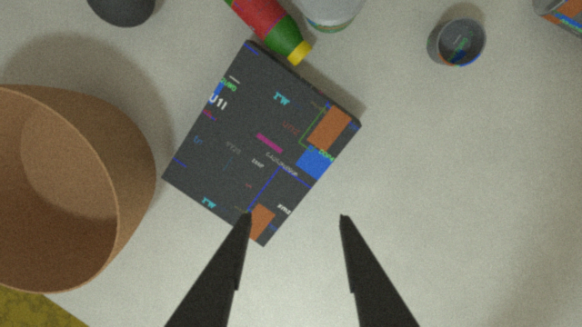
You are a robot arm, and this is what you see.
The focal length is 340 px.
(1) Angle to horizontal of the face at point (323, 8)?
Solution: 0°
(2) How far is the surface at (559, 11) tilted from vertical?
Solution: 30°
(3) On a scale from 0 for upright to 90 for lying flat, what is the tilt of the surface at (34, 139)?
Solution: 90°
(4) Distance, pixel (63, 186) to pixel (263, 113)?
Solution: 0.344 metres
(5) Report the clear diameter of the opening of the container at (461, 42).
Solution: 0.047 metres
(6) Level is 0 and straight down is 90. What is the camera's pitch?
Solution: 71°
